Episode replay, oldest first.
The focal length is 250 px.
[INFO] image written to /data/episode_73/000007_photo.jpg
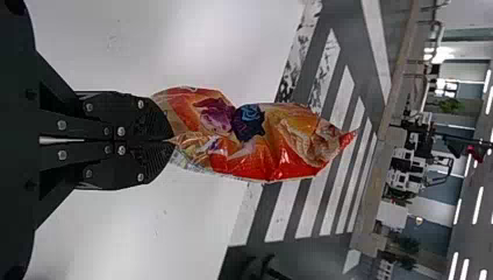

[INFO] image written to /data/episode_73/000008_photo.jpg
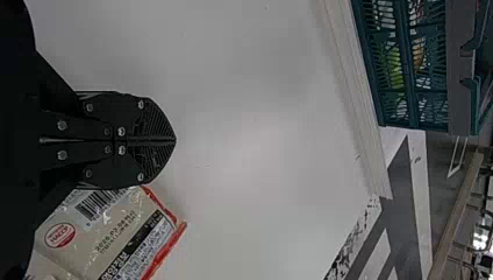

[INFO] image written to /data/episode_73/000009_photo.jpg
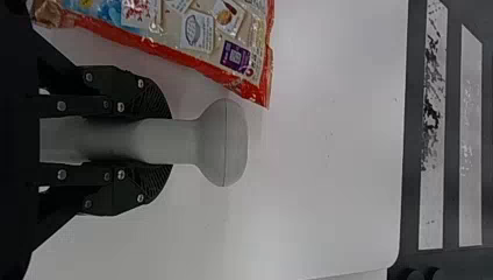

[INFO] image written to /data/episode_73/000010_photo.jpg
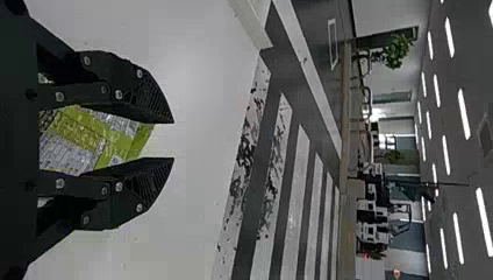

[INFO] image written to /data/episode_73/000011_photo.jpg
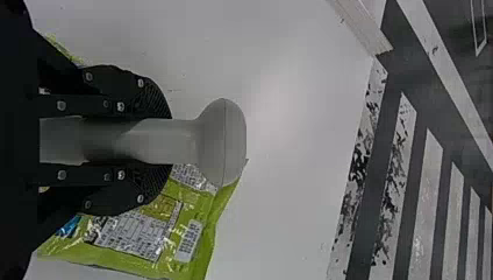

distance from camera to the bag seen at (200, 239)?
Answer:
Around 0.26 m.
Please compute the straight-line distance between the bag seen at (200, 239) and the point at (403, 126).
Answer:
Around 2.68 m.
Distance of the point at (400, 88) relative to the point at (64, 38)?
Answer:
Around 2.81 m.
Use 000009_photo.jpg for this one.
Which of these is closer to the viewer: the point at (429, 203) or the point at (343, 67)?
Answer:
The point at (343, 67).
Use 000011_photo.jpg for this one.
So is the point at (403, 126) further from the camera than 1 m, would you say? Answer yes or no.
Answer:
Yes.
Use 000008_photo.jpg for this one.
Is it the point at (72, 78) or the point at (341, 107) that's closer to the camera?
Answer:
The point at (72, 78).
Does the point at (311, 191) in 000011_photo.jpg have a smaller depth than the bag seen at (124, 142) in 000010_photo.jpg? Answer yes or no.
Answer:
No.
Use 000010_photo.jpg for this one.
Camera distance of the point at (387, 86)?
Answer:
Around 11.49 m.
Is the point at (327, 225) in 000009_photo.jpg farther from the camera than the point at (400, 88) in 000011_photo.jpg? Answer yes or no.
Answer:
No.
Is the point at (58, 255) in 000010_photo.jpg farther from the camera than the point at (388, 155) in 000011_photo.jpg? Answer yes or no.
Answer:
No.
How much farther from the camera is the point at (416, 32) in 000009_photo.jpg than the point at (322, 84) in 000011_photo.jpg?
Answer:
1.63 m.
